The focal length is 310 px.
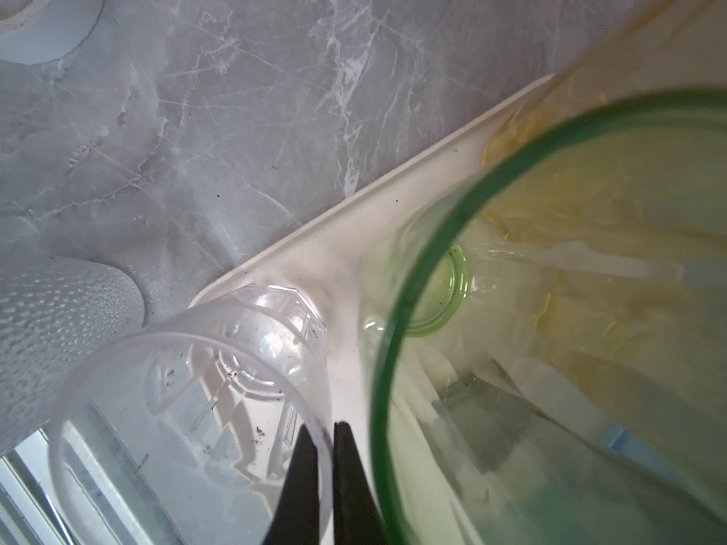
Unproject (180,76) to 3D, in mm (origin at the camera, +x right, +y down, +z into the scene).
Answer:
(-103, -104, 160)

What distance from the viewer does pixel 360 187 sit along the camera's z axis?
0.178m

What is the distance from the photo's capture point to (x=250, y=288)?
0.171m

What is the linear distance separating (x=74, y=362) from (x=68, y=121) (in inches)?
5.22

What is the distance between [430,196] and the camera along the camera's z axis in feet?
0.590

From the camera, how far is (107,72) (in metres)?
0.155

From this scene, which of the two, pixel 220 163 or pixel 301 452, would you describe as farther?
pixel 220 163

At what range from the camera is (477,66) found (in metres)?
0.178

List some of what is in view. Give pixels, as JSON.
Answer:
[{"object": "clear glass", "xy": [198, 401]}]

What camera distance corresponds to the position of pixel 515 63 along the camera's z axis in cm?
18.0

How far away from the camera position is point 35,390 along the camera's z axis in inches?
3.69

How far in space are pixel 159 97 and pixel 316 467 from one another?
192 mm

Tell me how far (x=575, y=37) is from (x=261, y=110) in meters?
0.181

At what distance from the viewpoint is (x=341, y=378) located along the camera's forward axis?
18.6cm

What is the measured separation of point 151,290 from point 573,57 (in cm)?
27.4

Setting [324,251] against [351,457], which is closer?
[351,457]

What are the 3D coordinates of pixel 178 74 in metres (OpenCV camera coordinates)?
(-0.105, -0.105, 0.159)

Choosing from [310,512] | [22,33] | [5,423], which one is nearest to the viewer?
[310,512]
